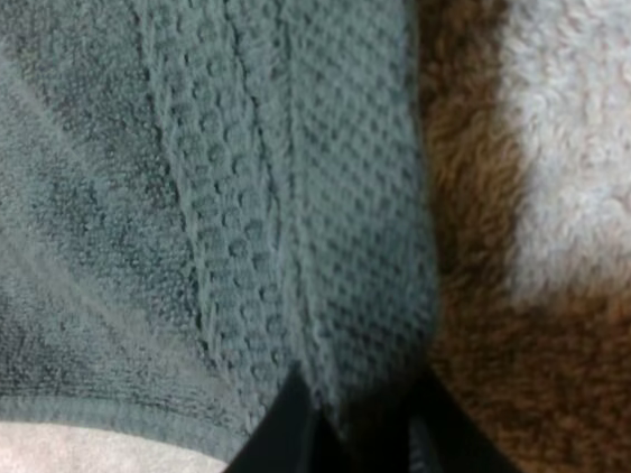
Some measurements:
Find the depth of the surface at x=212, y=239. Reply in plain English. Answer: In this image, the depth of the surface at x=212, y=239 is roughly 14.8 centimeters.
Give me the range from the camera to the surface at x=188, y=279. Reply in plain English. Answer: In this image, the depth of the surface at x=188, y=279 is roughly 15.7 centimeters.
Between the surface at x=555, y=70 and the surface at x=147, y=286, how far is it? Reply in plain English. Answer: The surface at x=555, y=70 lies at a distance from the surface at x=147, y=286 of about 10.5 centimeters.
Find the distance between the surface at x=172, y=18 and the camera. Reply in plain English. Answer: From the lens, the surface at x=172, y=18 is about 13.9 centimeters away.
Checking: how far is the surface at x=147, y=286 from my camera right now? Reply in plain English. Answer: Along the camera's viewing axis, the surface at x=147, y=286 is 16.8 centimeters out.
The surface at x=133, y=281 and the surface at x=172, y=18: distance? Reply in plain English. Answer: In the real scene, the surface at x=133, y=281 and the surface at x=172, y=18 are separated by 6.5 centimeters, point to point.
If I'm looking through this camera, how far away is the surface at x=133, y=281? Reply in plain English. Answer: The range from the camera to the surface at x=133, y=281 is 17.1 centimeters.
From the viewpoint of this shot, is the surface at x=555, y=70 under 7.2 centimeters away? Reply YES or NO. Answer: NO
